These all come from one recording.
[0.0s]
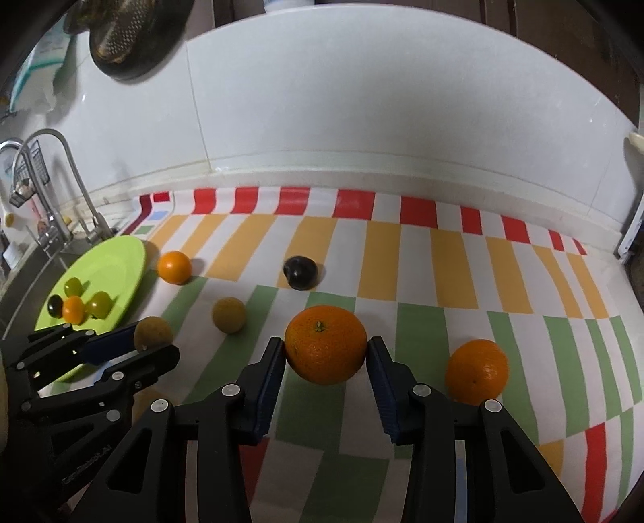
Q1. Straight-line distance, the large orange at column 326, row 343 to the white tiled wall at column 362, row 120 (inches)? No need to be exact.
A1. ~10 inches.

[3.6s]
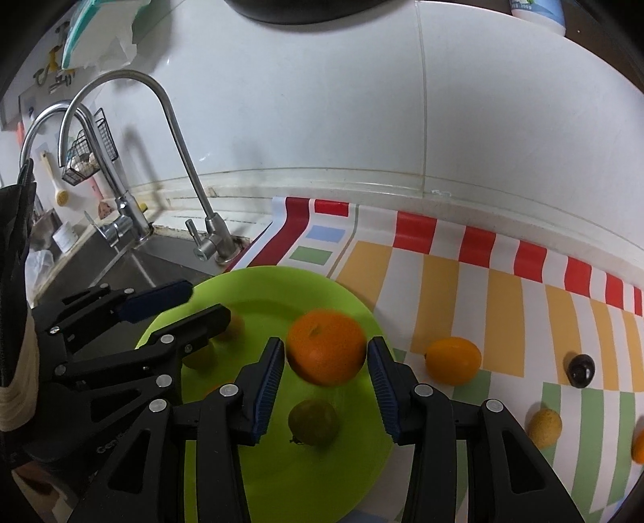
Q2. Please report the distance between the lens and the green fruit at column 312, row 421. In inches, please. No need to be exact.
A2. ~5 inches.

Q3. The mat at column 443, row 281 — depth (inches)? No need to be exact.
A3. ~8 inches.

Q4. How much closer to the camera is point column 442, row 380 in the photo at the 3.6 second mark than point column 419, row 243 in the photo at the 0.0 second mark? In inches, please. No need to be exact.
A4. 4 inches.

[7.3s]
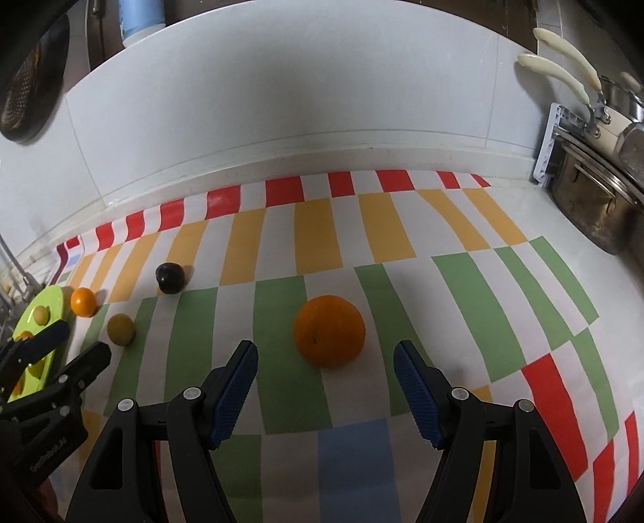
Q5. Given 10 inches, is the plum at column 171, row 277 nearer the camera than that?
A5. Yes.

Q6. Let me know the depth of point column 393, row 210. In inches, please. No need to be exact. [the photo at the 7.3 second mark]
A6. ~10 inches.

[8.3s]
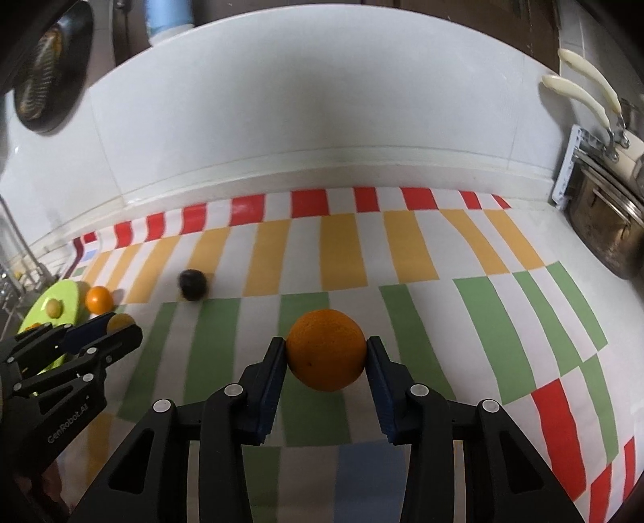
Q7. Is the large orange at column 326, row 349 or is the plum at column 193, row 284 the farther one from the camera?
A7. The plum.

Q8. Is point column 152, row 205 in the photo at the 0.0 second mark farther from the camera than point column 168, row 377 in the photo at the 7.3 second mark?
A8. Yes.

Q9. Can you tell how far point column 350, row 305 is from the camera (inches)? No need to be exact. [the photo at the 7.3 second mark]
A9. ~5 inches.

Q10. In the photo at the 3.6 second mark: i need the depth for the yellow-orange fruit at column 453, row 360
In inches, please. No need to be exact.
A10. ~5 inches.

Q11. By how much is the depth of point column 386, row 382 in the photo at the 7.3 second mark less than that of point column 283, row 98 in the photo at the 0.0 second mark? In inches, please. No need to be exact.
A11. 4 inches.

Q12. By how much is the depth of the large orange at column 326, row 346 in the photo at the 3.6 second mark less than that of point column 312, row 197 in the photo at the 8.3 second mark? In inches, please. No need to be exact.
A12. 7 inches.

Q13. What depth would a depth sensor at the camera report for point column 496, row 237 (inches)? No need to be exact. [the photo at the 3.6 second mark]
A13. ~8 inches.

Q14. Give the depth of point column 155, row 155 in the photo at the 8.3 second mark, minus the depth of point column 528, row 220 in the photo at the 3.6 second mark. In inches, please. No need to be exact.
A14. 2 inches.

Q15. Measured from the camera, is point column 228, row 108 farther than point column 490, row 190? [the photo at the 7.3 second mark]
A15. No.

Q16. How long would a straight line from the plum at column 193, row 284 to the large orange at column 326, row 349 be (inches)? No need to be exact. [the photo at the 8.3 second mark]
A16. ~6 inches.

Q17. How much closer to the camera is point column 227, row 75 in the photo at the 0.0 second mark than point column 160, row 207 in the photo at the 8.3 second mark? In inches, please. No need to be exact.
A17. 3 inches.

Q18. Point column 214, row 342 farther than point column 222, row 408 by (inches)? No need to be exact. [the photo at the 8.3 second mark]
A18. ~4 inches.

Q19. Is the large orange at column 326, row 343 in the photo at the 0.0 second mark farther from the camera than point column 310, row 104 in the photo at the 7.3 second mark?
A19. No.

